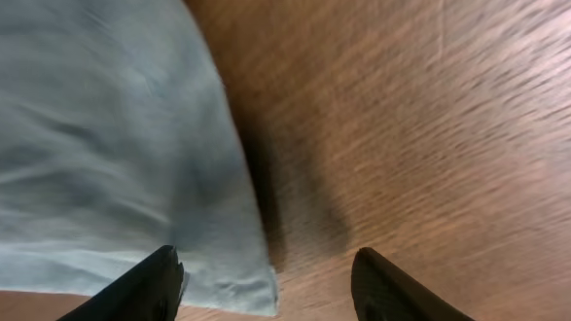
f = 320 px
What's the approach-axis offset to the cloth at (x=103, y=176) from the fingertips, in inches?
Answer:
0.4 inches.
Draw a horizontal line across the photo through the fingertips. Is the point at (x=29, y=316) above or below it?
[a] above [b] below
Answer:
[b]
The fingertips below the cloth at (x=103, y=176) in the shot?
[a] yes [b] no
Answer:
[a]
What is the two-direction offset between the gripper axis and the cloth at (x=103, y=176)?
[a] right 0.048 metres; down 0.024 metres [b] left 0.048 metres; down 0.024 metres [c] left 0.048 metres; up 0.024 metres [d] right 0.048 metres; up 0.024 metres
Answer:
[c]
